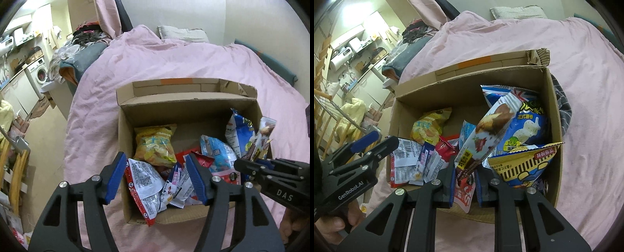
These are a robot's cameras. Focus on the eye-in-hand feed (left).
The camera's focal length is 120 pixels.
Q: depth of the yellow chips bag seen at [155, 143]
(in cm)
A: ~19.9 cm
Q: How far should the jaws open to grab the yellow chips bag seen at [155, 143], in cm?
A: ~6.4 cm
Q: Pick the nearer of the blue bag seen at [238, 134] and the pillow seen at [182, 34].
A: the blue bag
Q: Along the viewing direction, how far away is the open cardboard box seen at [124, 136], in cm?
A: ~18.2 cm
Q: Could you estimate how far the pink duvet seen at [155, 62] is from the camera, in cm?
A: ~62.3 cm
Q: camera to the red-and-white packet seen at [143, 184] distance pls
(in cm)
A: ~15.1 cm
